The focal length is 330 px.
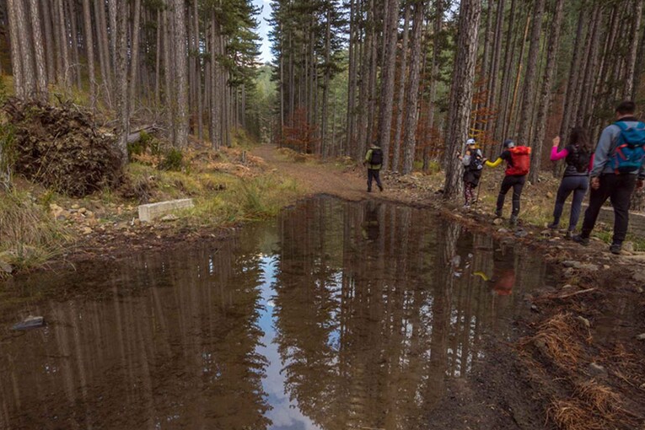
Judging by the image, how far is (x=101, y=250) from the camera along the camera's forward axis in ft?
18.2

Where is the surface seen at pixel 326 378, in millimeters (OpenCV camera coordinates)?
(36, 1319, 2713)

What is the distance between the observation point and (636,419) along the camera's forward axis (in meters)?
2.18

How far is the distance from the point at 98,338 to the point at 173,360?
2.96 ft

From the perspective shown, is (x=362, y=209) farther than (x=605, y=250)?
Yes

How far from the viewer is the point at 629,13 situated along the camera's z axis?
19.7 meters

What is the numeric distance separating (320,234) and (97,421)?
5.21 m

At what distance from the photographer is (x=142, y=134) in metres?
10.8

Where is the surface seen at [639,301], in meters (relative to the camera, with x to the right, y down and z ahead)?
(3.80, 1.03, 3.92)

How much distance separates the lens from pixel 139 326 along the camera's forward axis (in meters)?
3.42

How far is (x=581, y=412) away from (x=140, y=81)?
116 ft

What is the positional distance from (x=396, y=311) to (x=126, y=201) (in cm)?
709

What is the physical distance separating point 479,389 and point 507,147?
21.7 feet

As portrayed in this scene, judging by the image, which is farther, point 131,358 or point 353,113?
point 353,113

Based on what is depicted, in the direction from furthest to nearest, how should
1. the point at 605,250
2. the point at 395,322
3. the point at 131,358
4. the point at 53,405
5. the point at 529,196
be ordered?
1. the point at 529,196
2. the point at 605,250
3. the point at 395,322
4. the point at 131,358
5. the point at 53,405

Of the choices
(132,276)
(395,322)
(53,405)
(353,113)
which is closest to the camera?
(53,405)

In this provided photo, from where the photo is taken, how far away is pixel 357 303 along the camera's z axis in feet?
13.1

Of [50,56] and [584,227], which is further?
[50,56]

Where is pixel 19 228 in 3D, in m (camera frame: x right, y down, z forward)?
(-4.50, 0.19, 5.05)

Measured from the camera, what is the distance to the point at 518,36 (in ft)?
98.2

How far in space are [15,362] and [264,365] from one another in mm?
2027

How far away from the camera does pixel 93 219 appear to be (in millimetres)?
6642

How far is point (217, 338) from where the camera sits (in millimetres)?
3252
